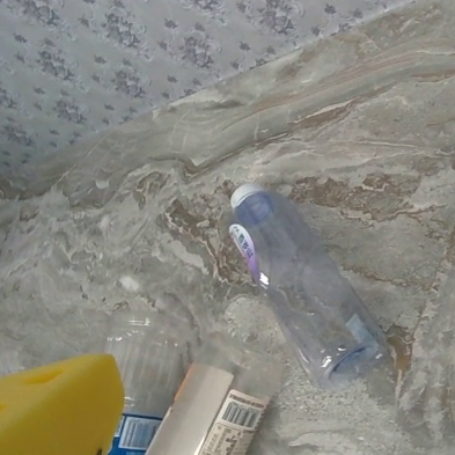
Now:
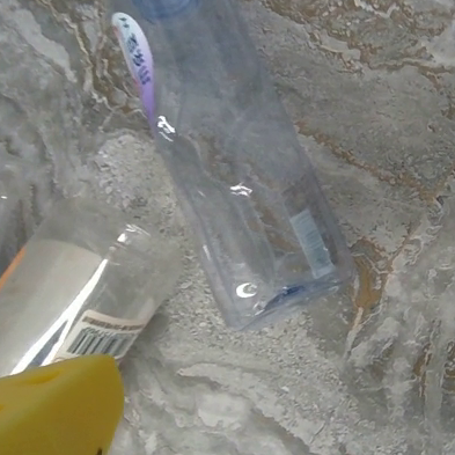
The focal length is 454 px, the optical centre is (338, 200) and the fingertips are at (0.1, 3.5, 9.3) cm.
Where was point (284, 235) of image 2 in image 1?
[344, 335]
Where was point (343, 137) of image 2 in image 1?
[369, 265]
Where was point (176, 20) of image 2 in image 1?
[263, 222]
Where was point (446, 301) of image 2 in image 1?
[453, 351]
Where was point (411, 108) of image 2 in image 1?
[406, 238]
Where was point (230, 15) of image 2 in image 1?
[293, 213]
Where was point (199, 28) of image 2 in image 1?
[276, 224]
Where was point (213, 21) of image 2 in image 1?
[283, 218]
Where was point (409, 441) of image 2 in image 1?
out of view
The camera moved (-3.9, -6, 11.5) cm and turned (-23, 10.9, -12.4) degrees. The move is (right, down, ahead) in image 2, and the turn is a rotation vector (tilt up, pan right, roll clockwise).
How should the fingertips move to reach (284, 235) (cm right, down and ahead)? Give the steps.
In image 1: (344, 335)
Lens distortion: small
Corrected for the turn = (344, 335) rotated by (23, -10.9, 12.4) degrees = (248, 139)
Parallax in y = 139 − 235 = -96 px
Pixels from centre = 139 − 200 = -61 px
Depth = (focal length × move down − pixels from centre × move ahead) ÷ parallax = (454 × (-6) − (-61) × 11.5) ÷ (-96) = (-2724 − (-701.5)) ÷ (-96) = -2022.5 ÷ (-96) = 21.1 cm
Right of the camera = (x − centre x) × depth ÷ focal length = (284 − 338) × 21.1 ÷ 454 = -2.5 cm
Down from the camera = (y − centre y) × depth ÷ focal length = (235 − 200) × 21.1 ÷ 454 = 1.6 cm
Offset = (right, down, depth) − fingertips = (-2.5, 1.6, 21.1) − (0.1, 3.5, 9.3) = (-2.6, -1.9, 11.8) cm
If I closed now, would that point be between the fingertips? no
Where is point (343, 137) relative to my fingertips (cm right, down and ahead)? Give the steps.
In image 1: (369, 265)
Lens distortion: small
Corrected for the turn = (369, 265) rotated by (23, -10.9, 12.4) degrees = (287, 76)
Parallax in y = 76 − 137 = -61 px
Pixels from centre = 76 − 200 = -124 px
Depth = (focal length × move down − pixels from centre × move ahead) ÷ parallax = (454 × (-6) − (-124) × 11.5) ÷ (-61) = (-2724 − (-1426)) ÷ (-61) = -1298 ÷ (-61) = 21.3 cm
Right of the camera = (x − centre x) × depth ÷ focal length = (343 − 338) × 21.3 ÷ 454 = 0.2 cm
Down from the camera = (y − centre y) × depth ÷ focal length = (137 − 200) × 21.3 ÷ 454 = -3.0 cm
Offset = (right, down, depth) − fingertips = (0.2, -3.0, 21.3) − (0.1, 3.5, 9.3) = (0.1, -6.5, 12.0) cm
If I closed now, would that point be between the fingertips? no
